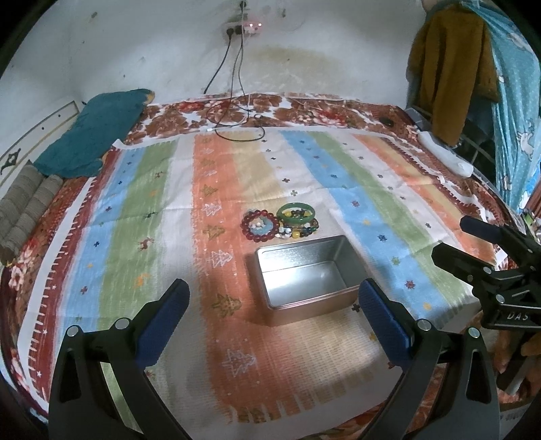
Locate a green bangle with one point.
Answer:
[296, 213]

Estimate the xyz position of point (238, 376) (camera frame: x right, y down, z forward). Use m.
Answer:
(-0.043, 0.188, 0.201)

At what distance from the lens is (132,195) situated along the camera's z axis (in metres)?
0.427

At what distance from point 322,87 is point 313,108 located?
220 millimetres

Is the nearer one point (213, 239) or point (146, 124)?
point (213, 239)

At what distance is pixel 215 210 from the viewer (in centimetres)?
41.5

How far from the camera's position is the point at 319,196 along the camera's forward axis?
18.68 inches

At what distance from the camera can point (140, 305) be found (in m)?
0.249

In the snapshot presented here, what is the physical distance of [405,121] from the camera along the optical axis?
97.6cm

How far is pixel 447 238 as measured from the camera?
16.34 inches

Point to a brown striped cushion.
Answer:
(27, 206)

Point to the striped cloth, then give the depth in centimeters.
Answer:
[169,210], 40.0 centimeters

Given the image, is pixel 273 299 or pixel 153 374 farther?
pixel 273 299

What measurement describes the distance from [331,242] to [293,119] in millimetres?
734

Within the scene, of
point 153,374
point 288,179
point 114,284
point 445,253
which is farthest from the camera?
point 288,179

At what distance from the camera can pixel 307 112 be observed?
899 millimetres

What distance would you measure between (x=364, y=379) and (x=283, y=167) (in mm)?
515

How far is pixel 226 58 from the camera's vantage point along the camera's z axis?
2.524ft

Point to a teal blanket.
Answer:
(98, 132)

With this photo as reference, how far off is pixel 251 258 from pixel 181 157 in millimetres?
411

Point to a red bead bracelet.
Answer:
(260, 226)

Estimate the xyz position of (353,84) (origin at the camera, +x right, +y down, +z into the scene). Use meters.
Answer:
(0.481, -0.837, 0.982)
